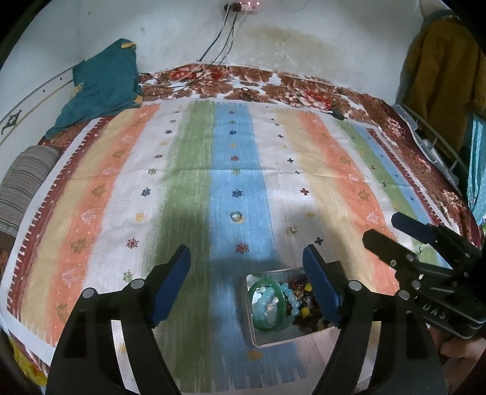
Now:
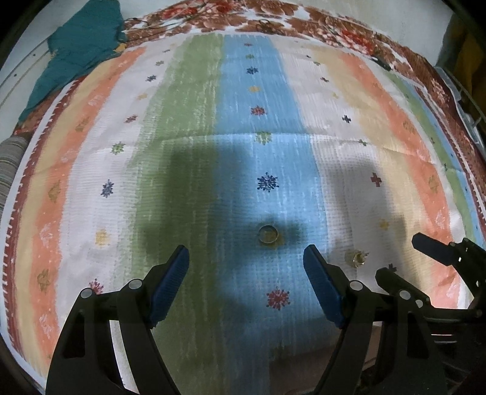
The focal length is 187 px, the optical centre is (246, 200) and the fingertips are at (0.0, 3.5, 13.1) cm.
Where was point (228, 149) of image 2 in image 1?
[217, 177]
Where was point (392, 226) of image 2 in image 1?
[317, 216]
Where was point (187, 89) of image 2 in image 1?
[193, 143]
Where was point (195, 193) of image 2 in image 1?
[199, 196]
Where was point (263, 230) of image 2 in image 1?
[234, 214]
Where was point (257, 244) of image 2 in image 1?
[231, 221]
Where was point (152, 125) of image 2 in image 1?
[173, 162]
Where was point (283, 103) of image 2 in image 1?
[250, 153]
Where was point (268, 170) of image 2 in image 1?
[238, 188]
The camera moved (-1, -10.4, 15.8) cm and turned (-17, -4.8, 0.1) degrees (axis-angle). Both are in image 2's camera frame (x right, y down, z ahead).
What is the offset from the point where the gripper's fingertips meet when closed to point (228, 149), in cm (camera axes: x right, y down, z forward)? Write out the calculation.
In image 1: (217, 177)
Lens distortion: small
Without the rotation = (217, 177) rotated by (17, 4.8, -0.1) degrees = (231, 117)
Disparity in y = 117 − 149 = -32 px
Pixels from centre = 117 − 200 = -83 px
Depth = (focal length × move down − pixels from centre × move ahead) ÷ disparity = (187 × (-10.4) − (-83) × 15.8) ÷ (-32) = (-1944.8 − (-1311.4)) ÷ (-32) = -633.4 ÷ (-32) = 19.8 cm
Right of the camera = (x − centre x) × depth ÷ focal length = (228 − 246) × 19.8 ÷ 187 = -1.9 cm
Down from the camera = (y − centre y) × depth ÷ focal length = (149 − 200) × 19.8 ÷ 187 = -5.4 cm
From the fingertips = (right, down, depth) − fingertips = (-1.9, -5.4, 19.8) − (0.0, 3.5, 13.1) = (-1.9, -8.9, 6.7) cm
Would the fingertips close on that exact spot? no
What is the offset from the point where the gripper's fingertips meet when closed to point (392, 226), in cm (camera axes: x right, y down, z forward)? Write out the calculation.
In image 1: (317, 216)
Lens distortion: too large to triangulate
Estimated depth ≈ 18.0 cm
Right of the camera ≈ 18.3 cm
Down from the camera ≈ 3.3 cm
From the fingertips = (right, down, depth) − fingertips = (18.3, 3.3, 18.0) − (0.0, 3.5, 13.1) = (18.3, -0.2, 4.9) cm
Would the fingertips close on that exact spot? no
